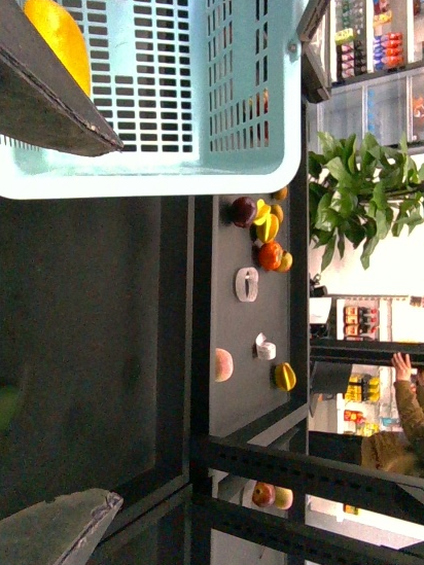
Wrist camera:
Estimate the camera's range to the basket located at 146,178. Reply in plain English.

About 34.3 cm from the camera.

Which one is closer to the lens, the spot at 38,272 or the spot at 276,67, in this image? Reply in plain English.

It looks like the spot at 276,67 is nearer.

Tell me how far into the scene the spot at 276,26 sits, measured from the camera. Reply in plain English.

Looks like 36.3 cm.

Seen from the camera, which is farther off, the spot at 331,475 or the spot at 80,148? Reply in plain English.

I think the spot at 331,475.

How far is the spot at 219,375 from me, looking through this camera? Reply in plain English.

Somewhere near 97.0 cm.

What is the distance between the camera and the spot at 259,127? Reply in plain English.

40.6 cm, roughly.

